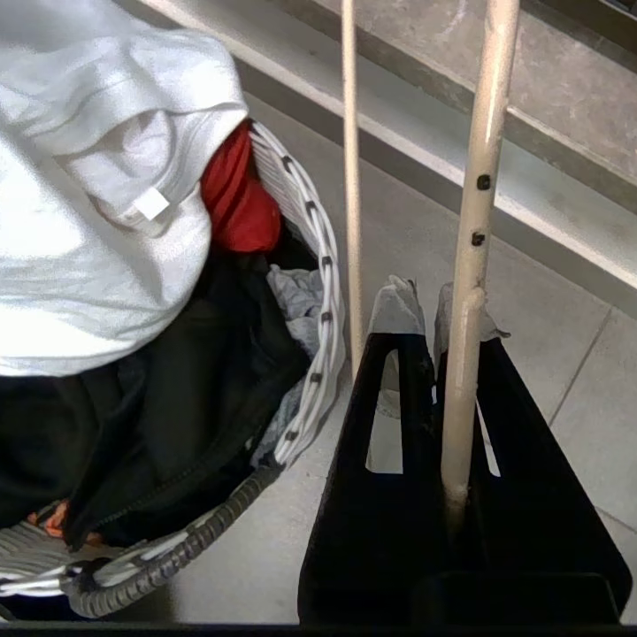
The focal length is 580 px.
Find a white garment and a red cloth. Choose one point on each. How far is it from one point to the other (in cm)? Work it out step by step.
White garment: at (99, 118), depth ≈ 28.5 cm
Red cloth: at (241, 204), depth ≈ 41.0 cm
Gap in the image plane ≈ 4.5 cm
Depth gap = 41.0 - 28.5 = 12.5 cm
Straight-line distance = √(gap in the image plane² + depth gap²) = √(4.5² + 12.5²) = 13.3 cm
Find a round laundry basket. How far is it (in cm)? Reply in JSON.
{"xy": [12, 560], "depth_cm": 35.3}
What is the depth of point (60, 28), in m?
0.32
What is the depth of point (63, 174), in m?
0.26
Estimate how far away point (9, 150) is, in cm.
23.4
